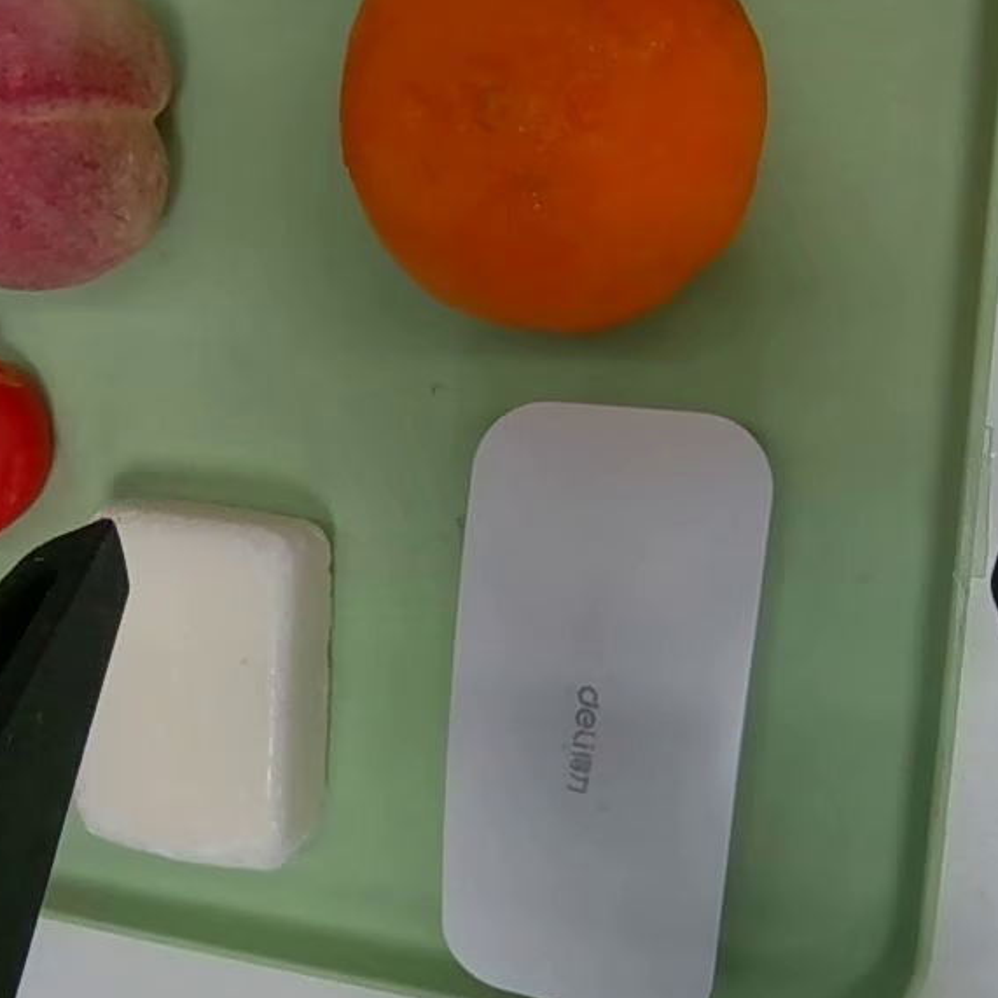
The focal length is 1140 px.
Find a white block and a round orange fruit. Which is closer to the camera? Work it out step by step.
White block: pixel (205, 752), depth: about 26.8 cm
Round orange fruit: pixel (554, 88), depth: about 17.1 cm
Compare the depths: 17.1 < 26.8
Answer: round orange fruit
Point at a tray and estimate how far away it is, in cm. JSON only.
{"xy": [266, 381], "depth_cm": 28.1}
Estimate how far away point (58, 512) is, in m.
0.31
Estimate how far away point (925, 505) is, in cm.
23.4
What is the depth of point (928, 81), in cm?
22.5
